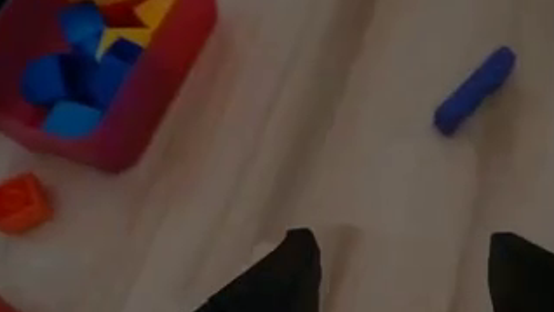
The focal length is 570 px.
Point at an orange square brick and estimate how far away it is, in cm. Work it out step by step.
Location: (18, 196)
Opposite edges: (7, 180), (29, 229)
Size in pixels = √((29 - 7)² + (229 - 180)²) = 54 px
Physical size ≈ 3.8 cm
Distance from the camera = focal length × physical size / size in pixels = 570 × 3.8 / 54 = 40.1 cm
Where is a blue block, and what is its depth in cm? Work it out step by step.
Location: (490, 74)
Opposite edges: (438, 128), (513, 52)
Size in pixels = √((513 - 438)² + (128 - 52)²) = 107 px
Physical size ≈ 8.0 cm
Distance from the camera = focal length × physical size / size in pixels = 570 × 8.0 / 107 = 42.6 cm
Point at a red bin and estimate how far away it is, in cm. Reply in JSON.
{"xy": [21, 35], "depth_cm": 42.4}
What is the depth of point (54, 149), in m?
0.389
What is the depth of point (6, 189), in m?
0.392
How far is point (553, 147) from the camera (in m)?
0.403
